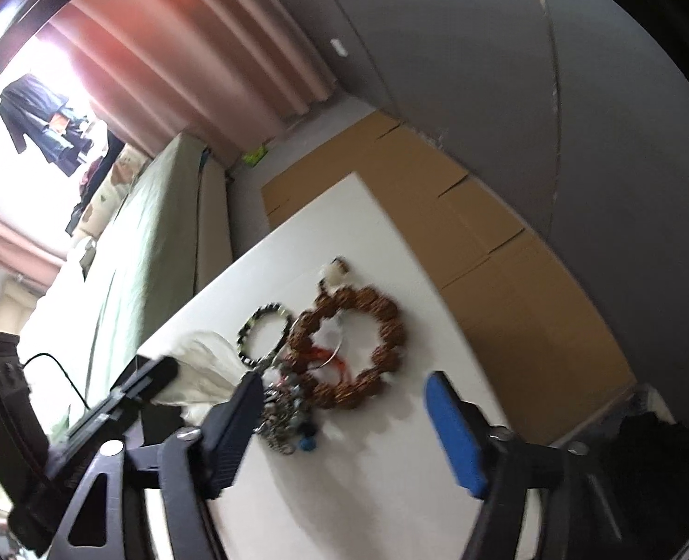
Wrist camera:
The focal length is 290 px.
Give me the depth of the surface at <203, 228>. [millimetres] Estimated at 860 millimetres.
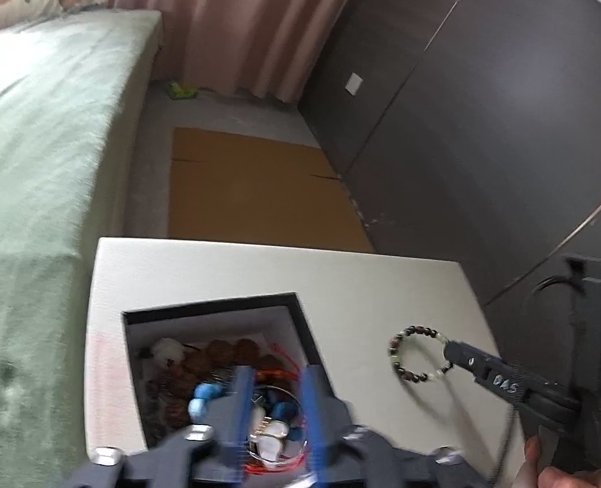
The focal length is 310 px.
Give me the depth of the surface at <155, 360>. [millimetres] Estimated at 154 millimetres.
